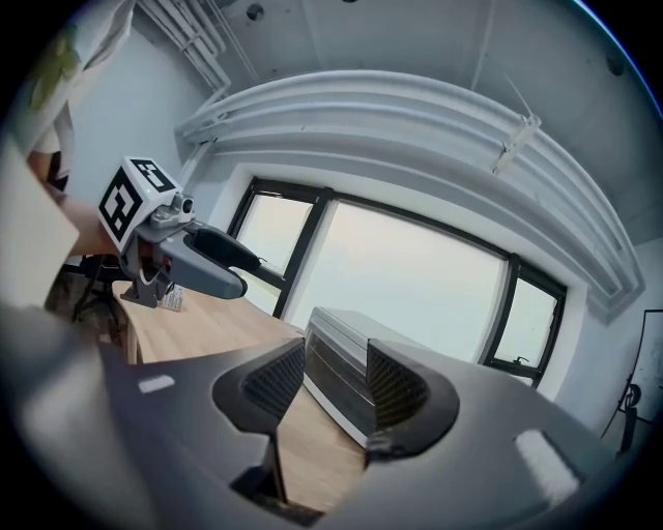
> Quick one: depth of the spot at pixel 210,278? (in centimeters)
around 13.2cm
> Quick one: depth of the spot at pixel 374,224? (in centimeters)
around 124.1cm
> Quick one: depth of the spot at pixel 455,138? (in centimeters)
around 55.0cm
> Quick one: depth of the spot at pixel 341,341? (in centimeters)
around 39.5cm
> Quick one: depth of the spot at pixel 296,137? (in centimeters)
around 107.7cm
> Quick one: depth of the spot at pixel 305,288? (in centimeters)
around 129.0cm
